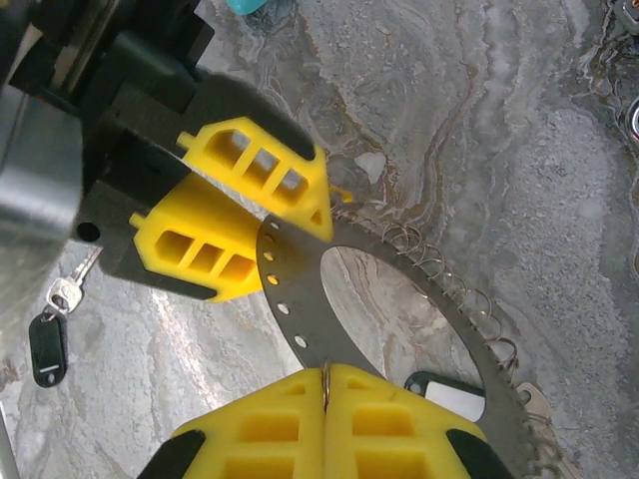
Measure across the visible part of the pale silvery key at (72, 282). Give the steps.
True size ≈ 4.4 cm
Edges: (56, 309), (90, 253)
Apparent size = √((90 − 56)² + (309 − 253)²) = 66 px
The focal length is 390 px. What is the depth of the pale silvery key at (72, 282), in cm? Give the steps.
Distance from the camera = focal length × true size ÷ apparent size = 390 × 4.4 ÷ 66 = 26.0 cm
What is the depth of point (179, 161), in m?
0.157
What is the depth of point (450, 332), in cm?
21.4
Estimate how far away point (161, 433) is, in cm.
23.0
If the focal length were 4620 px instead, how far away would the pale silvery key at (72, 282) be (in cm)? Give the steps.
Distance from the camera = focal length × true size ÷ apparent size = 4620 × 4.4 ÷ 66 = 308.0 cm
